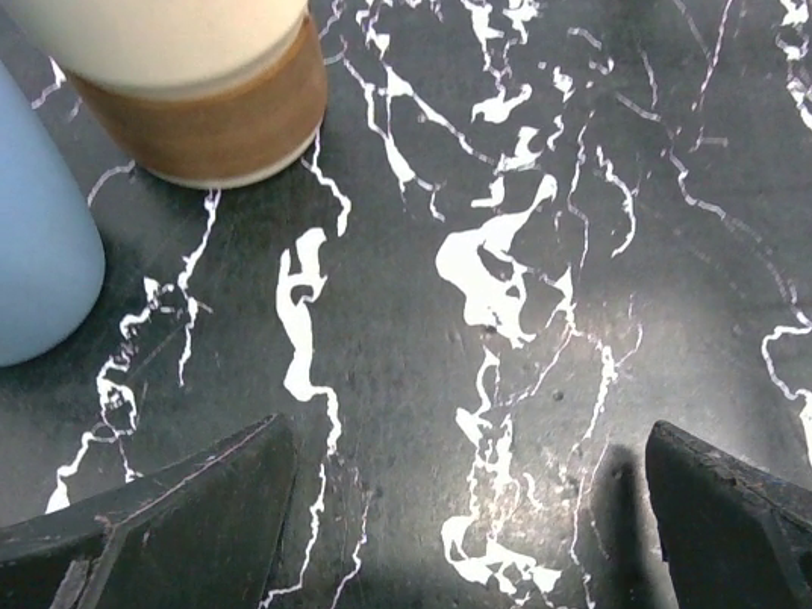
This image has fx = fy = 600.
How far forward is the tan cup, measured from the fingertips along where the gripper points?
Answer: 5.7 cm.
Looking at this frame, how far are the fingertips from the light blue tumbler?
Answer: 10.7 cm.
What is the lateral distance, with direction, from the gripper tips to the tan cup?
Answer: 6.2 cm left.
